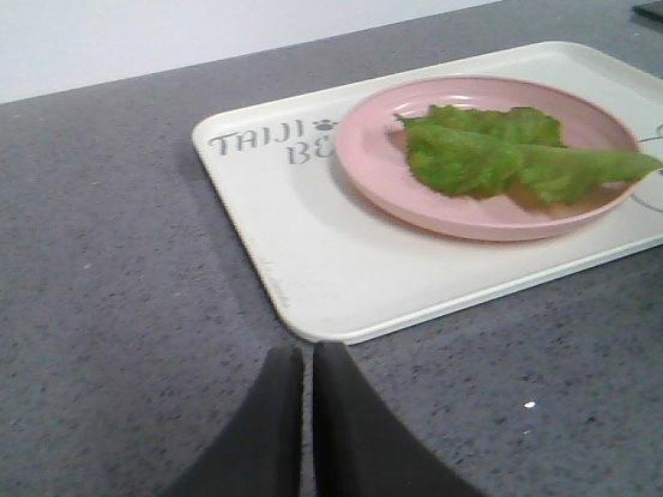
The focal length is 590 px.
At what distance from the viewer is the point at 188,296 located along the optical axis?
332 mm

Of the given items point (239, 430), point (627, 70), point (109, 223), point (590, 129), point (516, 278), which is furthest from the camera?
point (627, 70)

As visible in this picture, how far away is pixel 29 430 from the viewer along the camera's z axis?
267mm

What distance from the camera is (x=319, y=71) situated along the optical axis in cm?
57.9

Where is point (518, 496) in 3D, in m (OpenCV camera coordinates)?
(0.073, 0.097, 0.241)

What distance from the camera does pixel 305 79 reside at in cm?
56.7

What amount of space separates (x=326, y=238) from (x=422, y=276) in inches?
2.56

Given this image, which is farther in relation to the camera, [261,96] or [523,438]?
[261,96]

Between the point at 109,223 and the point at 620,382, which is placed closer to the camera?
the point at 620,382

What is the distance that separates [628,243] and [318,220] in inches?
7.24

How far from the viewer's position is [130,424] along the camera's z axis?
0.27 meters

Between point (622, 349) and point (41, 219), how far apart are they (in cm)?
36.0

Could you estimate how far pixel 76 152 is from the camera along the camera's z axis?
18.48 inches

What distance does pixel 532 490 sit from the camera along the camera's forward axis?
0.795 feet

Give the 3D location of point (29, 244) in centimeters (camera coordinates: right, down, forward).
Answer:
(-19.5, -0.2, 37.5)

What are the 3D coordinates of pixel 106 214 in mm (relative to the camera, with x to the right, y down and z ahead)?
(-154, -23, 398)

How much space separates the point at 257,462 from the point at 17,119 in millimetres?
542

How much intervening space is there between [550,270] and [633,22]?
0.45 m

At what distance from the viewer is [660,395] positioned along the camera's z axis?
27.7cm

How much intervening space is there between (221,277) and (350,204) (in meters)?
0.10

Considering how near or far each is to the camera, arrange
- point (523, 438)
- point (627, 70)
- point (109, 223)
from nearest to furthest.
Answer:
point (523, 438)
point (109, 223)
point (627, 70)

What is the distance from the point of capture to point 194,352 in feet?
0.98

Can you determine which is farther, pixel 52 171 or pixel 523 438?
pixel 52 171
